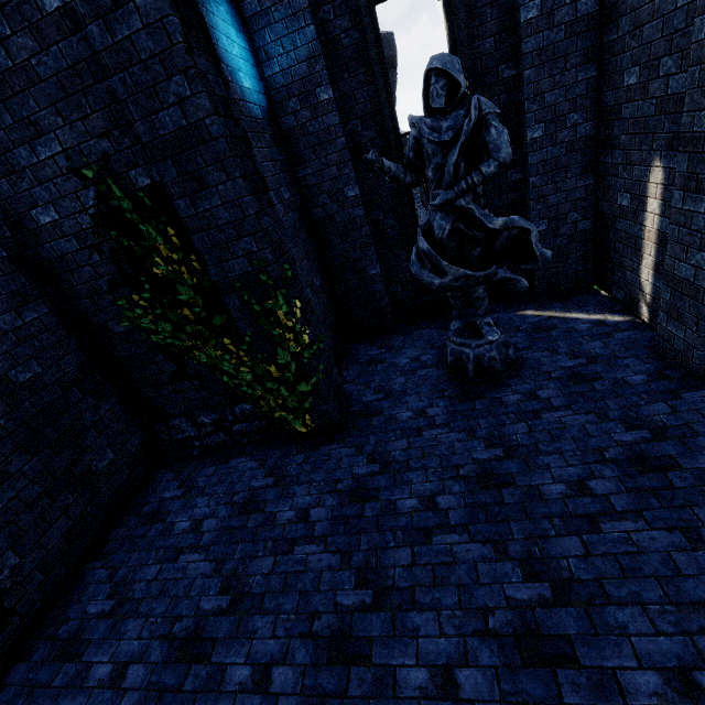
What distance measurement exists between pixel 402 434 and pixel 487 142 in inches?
145

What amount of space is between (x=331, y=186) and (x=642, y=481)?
6029 mm

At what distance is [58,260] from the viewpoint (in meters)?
4.62

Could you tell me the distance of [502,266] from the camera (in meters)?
6.97

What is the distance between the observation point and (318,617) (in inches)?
126

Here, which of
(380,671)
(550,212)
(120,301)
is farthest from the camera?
(550,212)

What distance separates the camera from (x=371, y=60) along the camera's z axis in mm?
5492

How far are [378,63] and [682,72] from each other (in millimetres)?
3899

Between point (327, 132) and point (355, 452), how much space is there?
204 inches

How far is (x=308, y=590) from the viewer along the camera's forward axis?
135 inches

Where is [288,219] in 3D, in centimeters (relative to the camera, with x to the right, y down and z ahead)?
(-103, -213, 566)

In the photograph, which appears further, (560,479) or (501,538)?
(560,479)

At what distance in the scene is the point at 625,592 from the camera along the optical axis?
8.89 feet

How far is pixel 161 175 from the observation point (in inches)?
145

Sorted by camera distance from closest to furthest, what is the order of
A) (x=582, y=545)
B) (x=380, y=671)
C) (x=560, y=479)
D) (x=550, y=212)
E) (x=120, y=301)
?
1. (x=380, y=671)
2. (x=582, y=545)
3. (x=560, y=479)
4. (x=120, y=301)
5. (x=550, y=212)

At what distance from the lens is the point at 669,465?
11.3 ft

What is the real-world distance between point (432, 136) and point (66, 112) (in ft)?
13.0

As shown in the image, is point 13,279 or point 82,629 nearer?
point 82,629

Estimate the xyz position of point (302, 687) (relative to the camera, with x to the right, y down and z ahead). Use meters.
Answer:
(-0.40, 2.66, 2.79)

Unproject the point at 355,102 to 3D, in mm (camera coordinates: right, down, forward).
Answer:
(46, -4167, 5887)

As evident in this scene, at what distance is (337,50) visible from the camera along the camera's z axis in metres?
5.57

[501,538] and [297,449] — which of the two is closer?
[501,538]

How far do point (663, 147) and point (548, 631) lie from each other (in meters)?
5.44
